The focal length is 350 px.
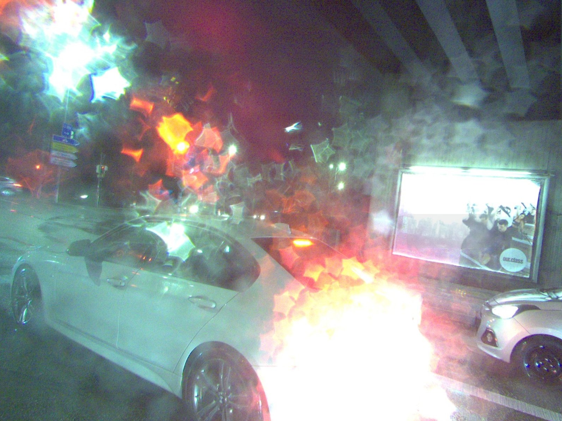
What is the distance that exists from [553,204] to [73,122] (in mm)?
28232

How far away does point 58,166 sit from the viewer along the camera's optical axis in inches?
990

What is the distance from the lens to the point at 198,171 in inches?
498

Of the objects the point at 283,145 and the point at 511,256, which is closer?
the point at 511,256

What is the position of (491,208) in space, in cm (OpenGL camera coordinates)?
(582, 5, -936)

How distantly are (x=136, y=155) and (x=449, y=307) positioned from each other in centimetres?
4165

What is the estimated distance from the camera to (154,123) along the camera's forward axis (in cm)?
7107

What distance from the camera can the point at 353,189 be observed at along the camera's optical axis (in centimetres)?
1788

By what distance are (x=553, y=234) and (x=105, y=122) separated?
61.0 meters

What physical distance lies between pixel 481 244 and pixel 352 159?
1076 inches

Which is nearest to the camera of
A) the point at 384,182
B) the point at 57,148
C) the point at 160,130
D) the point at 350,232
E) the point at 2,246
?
the point at 2,246

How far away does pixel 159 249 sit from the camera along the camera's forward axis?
3.91 m

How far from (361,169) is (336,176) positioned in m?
4.25

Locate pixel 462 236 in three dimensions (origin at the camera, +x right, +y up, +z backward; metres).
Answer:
(5.20, -0.73, -9.69)

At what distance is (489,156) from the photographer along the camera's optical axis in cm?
958

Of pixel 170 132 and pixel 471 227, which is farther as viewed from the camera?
pixel 170 132

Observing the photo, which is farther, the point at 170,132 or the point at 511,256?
the point at 170,132

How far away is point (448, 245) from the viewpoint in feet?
32.4

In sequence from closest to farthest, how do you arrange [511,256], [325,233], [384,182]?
[511,256] < [384,182] < [325,233]

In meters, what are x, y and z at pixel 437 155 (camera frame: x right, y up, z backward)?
(4.71, 1.58, -10.31)

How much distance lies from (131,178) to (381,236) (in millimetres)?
47067

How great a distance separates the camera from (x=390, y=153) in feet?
36.3

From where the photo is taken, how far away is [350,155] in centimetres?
3687
